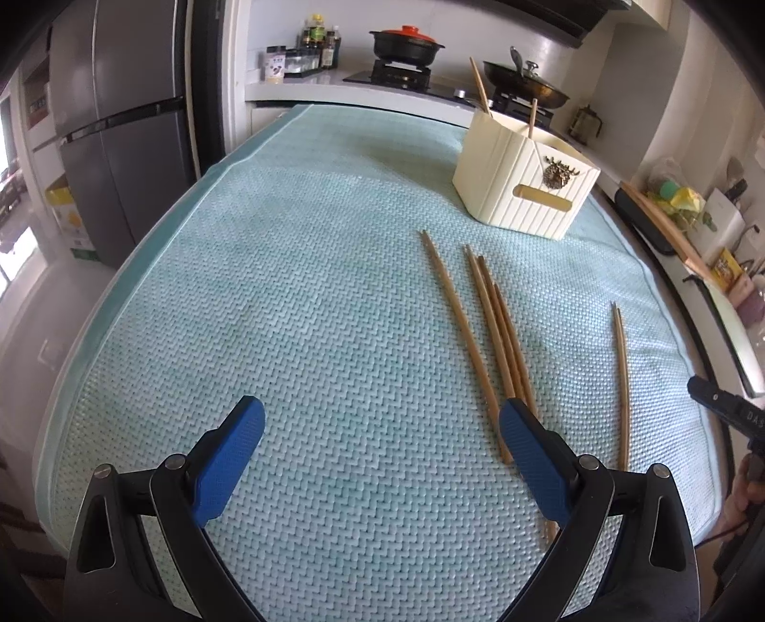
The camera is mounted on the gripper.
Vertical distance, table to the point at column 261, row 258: 0.0 cm
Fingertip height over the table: 5.8 cm
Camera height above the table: 18.1 cm
